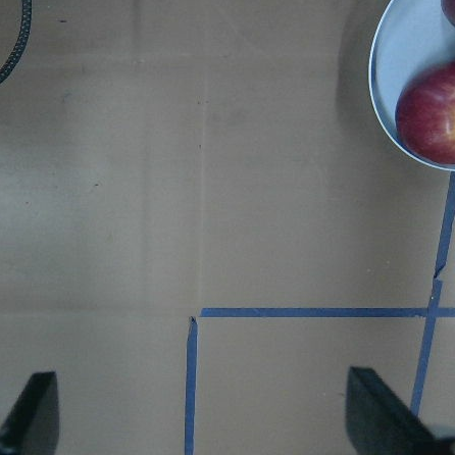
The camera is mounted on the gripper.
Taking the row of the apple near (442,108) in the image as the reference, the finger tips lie below it.
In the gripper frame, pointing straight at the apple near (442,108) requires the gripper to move up.
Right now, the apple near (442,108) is 30cm from the gripper tips.
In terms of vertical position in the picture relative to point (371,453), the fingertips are further up.
